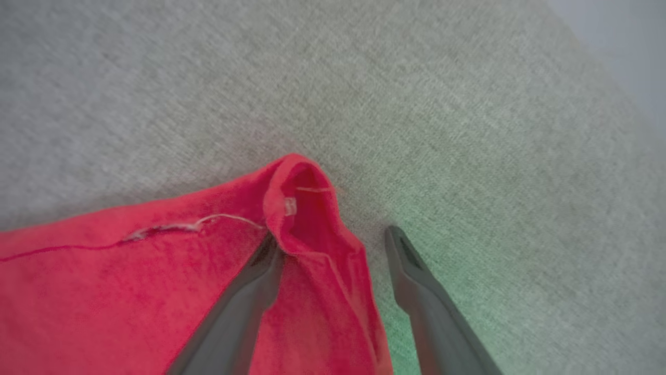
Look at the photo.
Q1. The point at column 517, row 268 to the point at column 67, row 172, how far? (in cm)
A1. around 17.6 centimeters

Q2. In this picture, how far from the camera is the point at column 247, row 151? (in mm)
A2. around 92 millimeters

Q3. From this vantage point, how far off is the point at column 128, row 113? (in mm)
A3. around 86 millimeters

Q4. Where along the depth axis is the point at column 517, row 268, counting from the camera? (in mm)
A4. around 108 millimeters

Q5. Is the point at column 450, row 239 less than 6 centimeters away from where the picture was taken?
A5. no

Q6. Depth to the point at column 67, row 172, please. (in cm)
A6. around 8.5 centimeters

